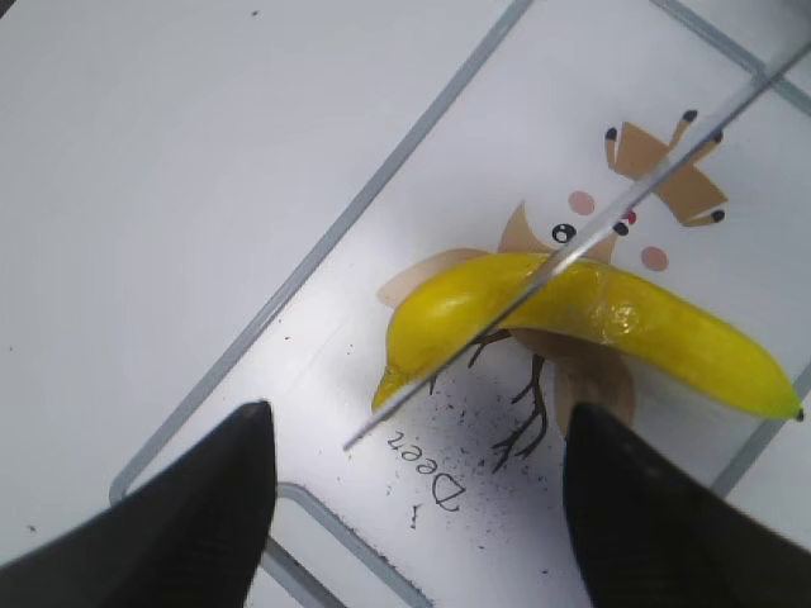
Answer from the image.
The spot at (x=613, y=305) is 3.2 centimeters above the work surface.
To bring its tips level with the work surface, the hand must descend 18.1 centimeters.
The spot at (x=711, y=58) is 0.0 centimeters above the work surface.
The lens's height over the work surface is 30.3 centimeters.
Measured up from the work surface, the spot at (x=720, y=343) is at 3.2 centimeters.
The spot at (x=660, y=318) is 3.1 centimeters above the work surface.
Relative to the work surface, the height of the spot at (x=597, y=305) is 3.2 centimeters.
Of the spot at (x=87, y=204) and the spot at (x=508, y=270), the spot at (x=508, y=270) is higher.
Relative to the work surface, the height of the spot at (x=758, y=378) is 3.2 centimeters.
